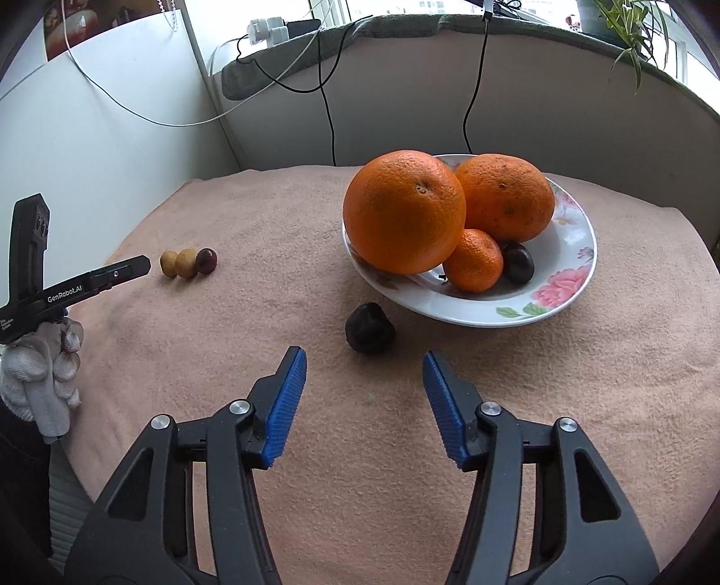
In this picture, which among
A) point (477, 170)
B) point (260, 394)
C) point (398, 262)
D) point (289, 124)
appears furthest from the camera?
point (289, 124)

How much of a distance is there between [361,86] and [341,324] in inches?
14.69

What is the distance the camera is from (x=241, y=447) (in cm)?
6.1

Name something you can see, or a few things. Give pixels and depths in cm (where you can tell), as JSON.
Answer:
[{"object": "white panel", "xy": [99, 149]}, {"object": "grey wall", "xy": [405, 117], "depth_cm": 36.7}, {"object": "small mandarin", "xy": [475, 260], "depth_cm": 14.1}, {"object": "dark wrinkled fruit", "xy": [370, 327], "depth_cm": 14.2}, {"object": "flowered plate", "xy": [572, 288], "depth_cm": 11.8}]

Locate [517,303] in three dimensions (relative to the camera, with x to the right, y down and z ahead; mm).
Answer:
(82, 10, 129)

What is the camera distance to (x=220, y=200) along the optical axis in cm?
33.4

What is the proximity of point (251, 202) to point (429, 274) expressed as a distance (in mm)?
237

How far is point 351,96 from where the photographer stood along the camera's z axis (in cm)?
36.5

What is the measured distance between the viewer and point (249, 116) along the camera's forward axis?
0.45 metres

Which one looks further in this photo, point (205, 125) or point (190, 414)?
point (205, 125)

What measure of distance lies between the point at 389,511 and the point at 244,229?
0.887ft

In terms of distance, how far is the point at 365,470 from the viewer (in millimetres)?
107

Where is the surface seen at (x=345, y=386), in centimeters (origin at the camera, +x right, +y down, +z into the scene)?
(-0.8, 5.4, 14.0)

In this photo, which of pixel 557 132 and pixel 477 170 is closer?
pixel 477 170

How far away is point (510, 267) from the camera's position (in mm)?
150

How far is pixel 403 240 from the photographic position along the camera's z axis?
11.7 centimetres

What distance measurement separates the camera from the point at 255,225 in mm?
267

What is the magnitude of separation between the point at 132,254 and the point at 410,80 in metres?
0.49
